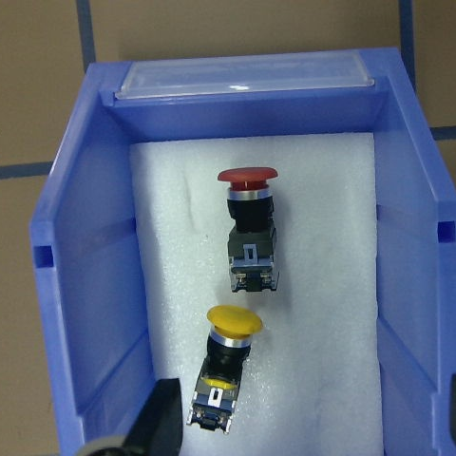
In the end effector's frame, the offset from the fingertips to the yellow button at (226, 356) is 0.05 m to the left, 0.04 m down and 0.13 m forward.
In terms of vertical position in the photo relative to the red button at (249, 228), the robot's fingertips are further down.
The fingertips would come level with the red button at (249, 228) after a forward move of 0.13 m.
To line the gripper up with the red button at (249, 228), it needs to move 0.03 m to the left.
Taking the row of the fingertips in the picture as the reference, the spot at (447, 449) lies below it.
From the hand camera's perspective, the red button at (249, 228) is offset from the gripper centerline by 0.04 m up.
